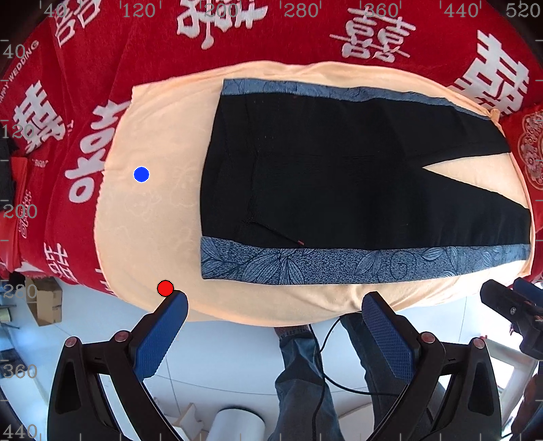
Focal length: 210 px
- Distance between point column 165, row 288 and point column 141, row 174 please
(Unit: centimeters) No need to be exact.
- 20 cm
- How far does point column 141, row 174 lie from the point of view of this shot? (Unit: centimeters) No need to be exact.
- 30 cm
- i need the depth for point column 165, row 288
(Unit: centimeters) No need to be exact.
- 30 cm
